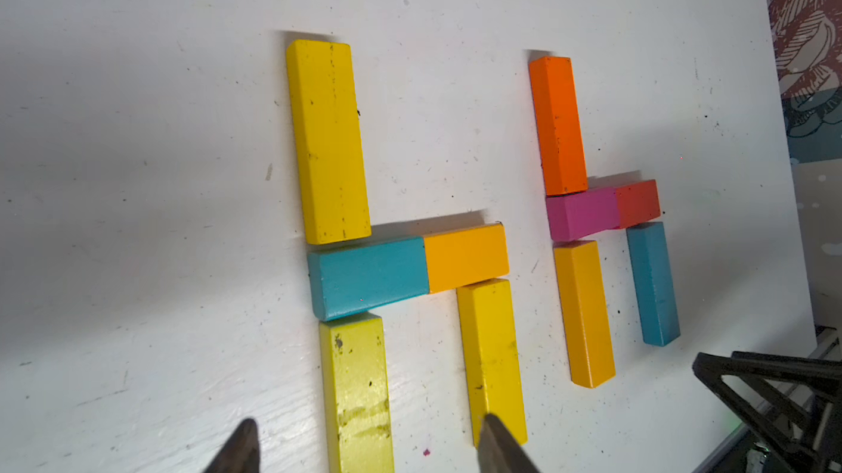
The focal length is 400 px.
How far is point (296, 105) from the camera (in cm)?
19.0
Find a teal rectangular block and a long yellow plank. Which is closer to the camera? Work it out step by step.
Teal rectangular block: pixel (362, 277), depth: about 19.3 cm
Long yellow plank: pixel (485, 299), depth: about 23.0 cm
Comparison: 19.3 < 23.0
Closer to the camera: teal rectangular block
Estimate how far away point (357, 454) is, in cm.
18.7
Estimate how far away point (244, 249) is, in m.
0.182
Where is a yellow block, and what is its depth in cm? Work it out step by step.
Pixel: (326, 118)
Edges: (317, 42), (339, 241)
Apparent size = sqrt((339 - 317)^2 + (241 - 42)^2) = 200 px
Actual size: about 8.9 cm
Distance = focal length * actual size / apparent size = 400 * 8.9 / 200 = 17.8 cm
